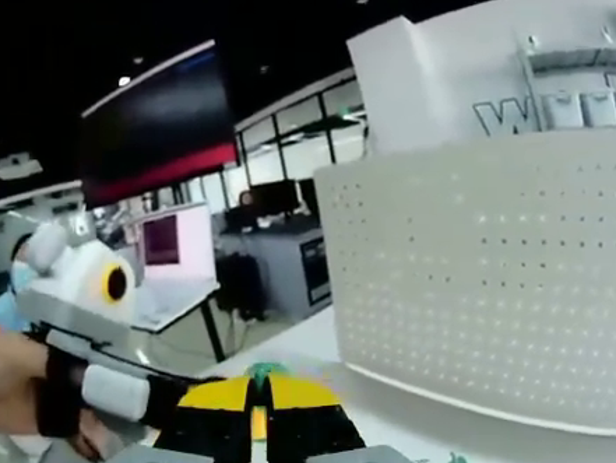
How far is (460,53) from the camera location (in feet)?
6.963

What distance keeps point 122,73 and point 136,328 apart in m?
2.999

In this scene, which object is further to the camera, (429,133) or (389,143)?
(389,143)

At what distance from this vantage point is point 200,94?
2.060 ft

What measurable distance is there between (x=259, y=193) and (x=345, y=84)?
6.699 ft

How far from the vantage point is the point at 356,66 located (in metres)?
2.704

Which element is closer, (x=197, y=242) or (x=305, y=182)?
(x=197, y=242)

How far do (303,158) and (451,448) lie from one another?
447.7cm

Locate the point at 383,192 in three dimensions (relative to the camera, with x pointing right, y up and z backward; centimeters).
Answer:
(10.5, 5.3, -39.7)

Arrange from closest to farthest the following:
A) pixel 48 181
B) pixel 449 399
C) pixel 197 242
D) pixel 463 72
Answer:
1. pixel 449 399
2. pixel 197 242
3. pixel 463 72
4. pixel 48 181

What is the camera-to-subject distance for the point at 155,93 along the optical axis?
0.649 metres

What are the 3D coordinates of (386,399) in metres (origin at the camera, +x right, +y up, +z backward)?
(0.136, -0.266, -0.413)

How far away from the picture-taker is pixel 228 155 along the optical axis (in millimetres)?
647

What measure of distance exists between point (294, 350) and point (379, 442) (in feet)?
1.060

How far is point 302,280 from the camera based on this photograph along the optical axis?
2515mm

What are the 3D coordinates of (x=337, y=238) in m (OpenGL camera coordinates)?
(0.048, -0.011, -0.479)

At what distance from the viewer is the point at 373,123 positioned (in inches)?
108.18

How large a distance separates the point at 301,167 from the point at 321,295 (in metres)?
2.515

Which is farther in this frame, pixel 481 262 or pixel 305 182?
pixel 305 182

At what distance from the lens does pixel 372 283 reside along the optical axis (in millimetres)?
444

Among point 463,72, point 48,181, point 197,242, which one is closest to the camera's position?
point 197,242

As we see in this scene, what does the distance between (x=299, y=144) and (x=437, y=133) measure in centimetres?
254.7

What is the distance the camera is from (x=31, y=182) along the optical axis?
11.429 feet
